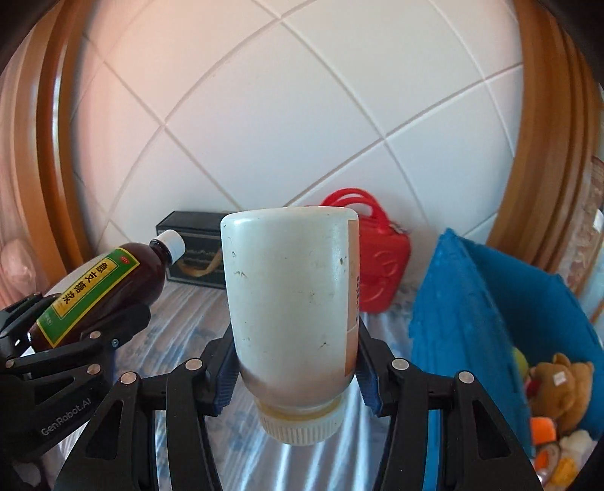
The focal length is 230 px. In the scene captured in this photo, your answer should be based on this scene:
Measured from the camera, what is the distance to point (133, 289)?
0.396ft

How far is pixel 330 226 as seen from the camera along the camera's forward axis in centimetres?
7.0

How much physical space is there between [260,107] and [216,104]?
11.2cm

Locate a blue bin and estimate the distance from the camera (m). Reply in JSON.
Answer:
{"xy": [471, 321], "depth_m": 0.218}

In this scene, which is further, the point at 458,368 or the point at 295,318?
the point at 458,368

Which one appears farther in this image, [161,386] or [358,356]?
[358,356]

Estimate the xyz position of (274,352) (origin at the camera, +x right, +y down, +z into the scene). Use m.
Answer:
(-0.008, 0.032, 0.075)

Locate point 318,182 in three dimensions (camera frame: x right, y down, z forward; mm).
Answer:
(54, -193, 568)

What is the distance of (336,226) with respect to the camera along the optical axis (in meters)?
0.071

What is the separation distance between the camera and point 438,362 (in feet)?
0.871

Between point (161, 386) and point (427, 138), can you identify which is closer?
point (161, 386)

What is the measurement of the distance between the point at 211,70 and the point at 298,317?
0.618 meters

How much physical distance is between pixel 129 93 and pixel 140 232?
459mm

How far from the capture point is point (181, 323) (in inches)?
19.05

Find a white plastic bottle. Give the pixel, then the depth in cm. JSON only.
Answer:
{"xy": [290, 302], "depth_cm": 7.2}

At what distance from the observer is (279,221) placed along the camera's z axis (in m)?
0.067

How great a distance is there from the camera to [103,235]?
658 millimetres

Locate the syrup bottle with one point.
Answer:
[101,291]

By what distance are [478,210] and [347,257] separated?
0.771 metres

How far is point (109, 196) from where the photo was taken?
575 mm
